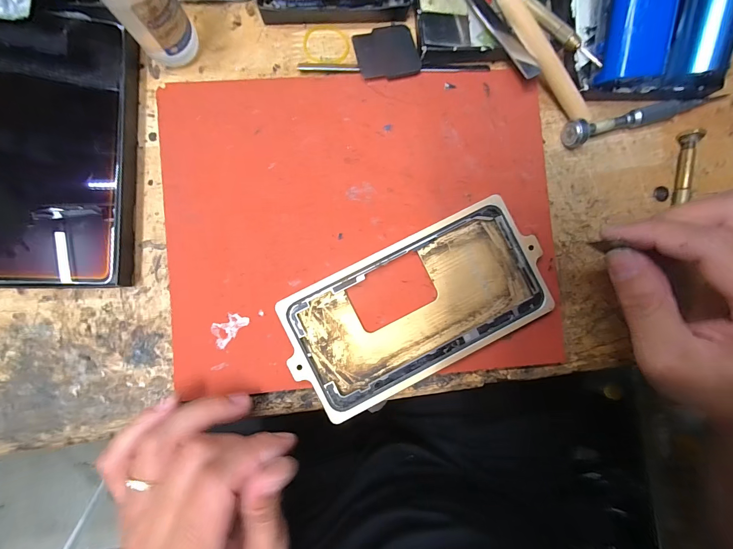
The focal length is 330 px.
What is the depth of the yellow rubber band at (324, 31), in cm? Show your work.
Endpoints: (302, 45), (350, 45)
True span ≈ 3.3 cm
Apparent span = 350 - 302 = 48 px
Distance from the camera = focal length · true span / apparent span = 330 · 3.3 / 48 = 22.7 cm
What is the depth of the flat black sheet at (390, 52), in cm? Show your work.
Endpoints: (357, 63), (417, 48)
True span ≈ 4.1 cm
Apparent span = √((417 - 357)² + (63 - 48)²) = 62 px
Distance from the camera = focal length · true span / apparent span = 330 · 4.1 / 62 = 21.8 cm
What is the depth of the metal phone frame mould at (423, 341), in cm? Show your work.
Endpoints: (290, 371), (540, 247)
True span ≈ 18.3 cm
Apparent span = √((540 - 290)² + (371 - 247)²) = 279 px
Distance from the camera = focal length · true span / apparent span = 330 · 18.3 / 279 = 21.6 cm
